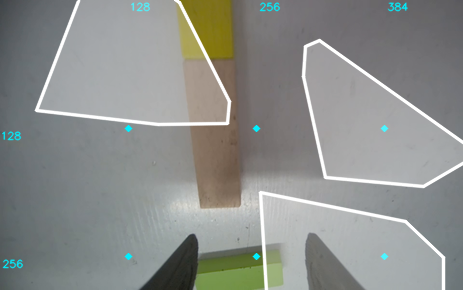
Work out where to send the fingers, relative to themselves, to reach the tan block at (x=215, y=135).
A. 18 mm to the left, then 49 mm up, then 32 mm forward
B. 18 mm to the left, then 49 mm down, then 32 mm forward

A. 18 mm to the left, then 49 mm up, then 32 mm forward

